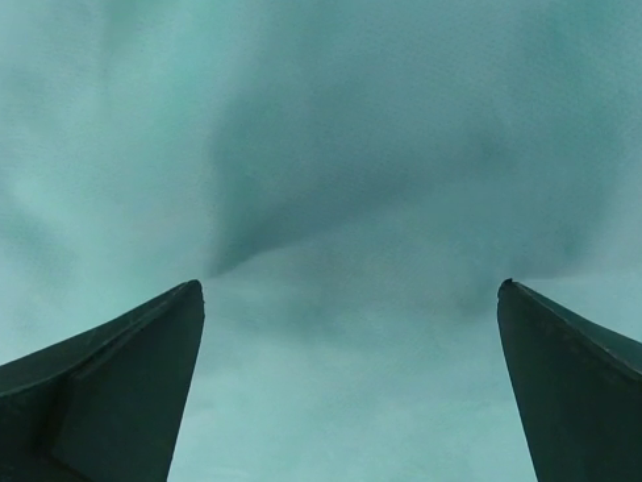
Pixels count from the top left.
Judging from the image, how far is pixel (x=36, y=286) from pixel (x=520, y=397)? Use centimetres. No need to be exact.
Answer: 15cm
Judging from the image, how far is pixel (x=347, y=262) from pixel (x=334, y=29)? Use centimetres. No need to be exact.
Answer: 7cm
Judging from the image, how far is pixel (x=309, y=4) from pixel (x=563, y=100)? Use centimetres. No need to be exact.
Answer: 7cm
What depth does the camera see pixel (x=347, y=262) at? Use centimetres. No need to be exact.
Answer: 16cm
